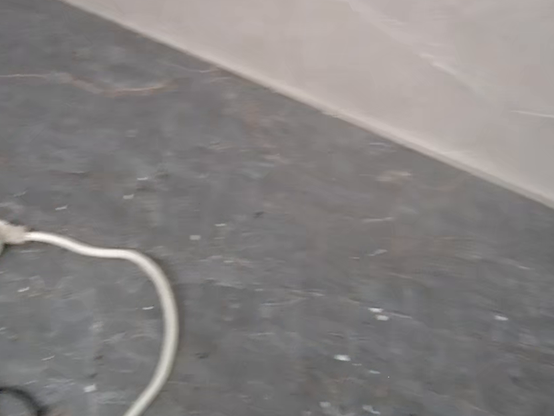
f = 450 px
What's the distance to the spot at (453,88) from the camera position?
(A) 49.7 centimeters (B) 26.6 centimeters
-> (A)
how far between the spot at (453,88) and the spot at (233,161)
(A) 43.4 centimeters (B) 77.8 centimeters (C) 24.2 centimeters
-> (C)
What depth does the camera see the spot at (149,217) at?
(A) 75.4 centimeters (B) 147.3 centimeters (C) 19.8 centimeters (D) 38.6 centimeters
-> (D)
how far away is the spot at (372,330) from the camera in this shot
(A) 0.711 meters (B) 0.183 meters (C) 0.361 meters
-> (C)
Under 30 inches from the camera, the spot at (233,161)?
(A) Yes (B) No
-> (A)
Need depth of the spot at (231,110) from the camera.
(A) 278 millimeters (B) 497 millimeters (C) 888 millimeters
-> (B)
